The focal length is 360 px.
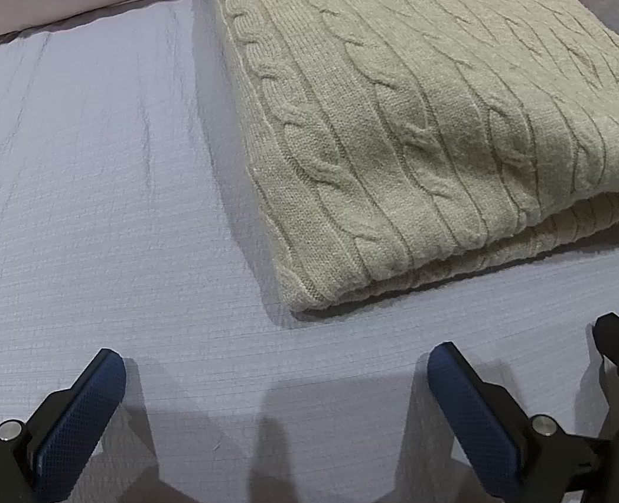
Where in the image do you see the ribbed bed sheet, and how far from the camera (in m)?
[42, 218], 0.139 m

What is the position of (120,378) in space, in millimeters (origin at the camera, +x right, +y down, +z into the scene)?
(-62, 43, 106)

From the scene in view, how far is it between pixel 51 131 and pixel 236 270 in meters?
0.142

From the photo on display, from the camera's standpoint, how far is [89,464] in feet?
0.319

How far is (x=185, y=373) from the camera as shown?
11.8 centimetres

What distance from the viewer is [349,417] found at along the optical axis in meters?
0.116

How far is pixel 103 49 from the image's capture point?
0.653 ft

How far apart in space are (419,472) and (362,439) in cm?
2.5

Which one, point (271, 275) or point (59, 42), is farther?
point (59, 42)

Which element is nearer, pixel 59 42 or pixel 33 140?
pixel 33 140

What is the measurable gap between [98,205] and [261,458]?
12.4 centimetres

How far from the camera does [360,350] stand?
127 mm

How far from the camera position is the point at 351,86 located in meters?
0.105

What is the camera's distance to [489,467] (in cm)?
6.9

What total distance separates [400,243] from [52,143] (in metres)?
0.182

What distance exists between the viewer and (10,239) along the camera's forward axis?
132mm

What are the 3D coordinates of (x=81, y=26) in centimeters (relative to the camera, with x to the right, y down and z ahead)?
(-17.9, -18.6, 21.5)

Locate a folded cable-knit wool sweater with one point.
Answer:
(426,123)

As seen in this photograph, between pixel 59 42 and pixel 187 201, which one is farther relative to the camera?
pixel 59 42
